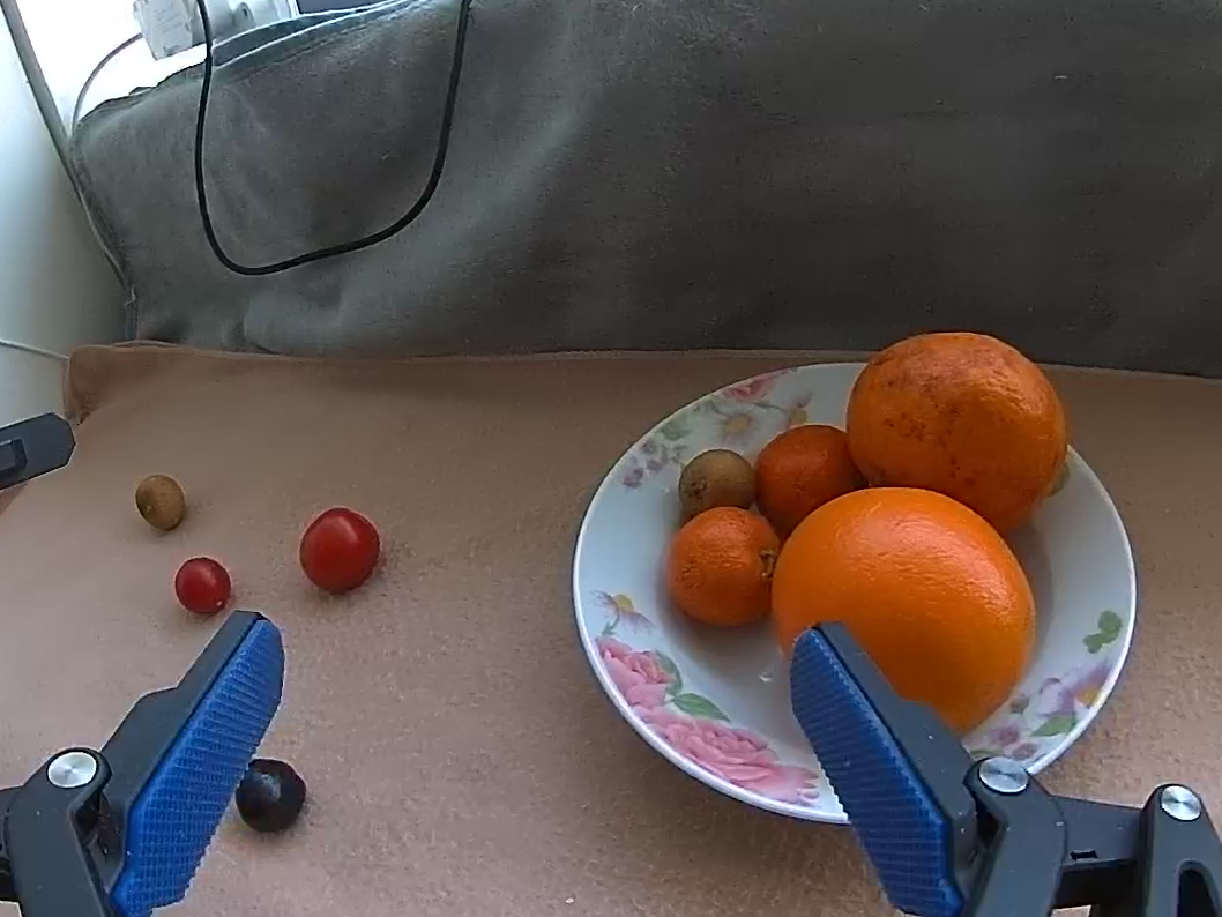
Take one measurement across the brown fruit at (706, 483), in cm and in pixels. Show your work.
Real size ≈ 2.6 cm
Edge pixels: (678, 489), (754, 473)
Apparent size = √((754 - 678)² + (489 - 473)²) = 78 px
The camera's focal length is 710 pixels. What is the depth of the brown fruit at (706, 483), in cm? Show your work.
Distance from the camera = focal length × real size / apparent size = 710 × 2.6 / 78 = 23.7 cm
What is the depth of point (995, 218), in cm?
22.0
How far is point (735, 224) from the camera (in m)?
0.260
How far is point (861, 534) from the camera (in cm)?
15.9
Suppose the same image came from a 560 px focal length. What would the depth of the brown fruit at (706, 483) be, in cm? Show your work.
Distance from the camera = focal length × real size / apparent size = 560 × 2.6 / 78 = 18.7 cm
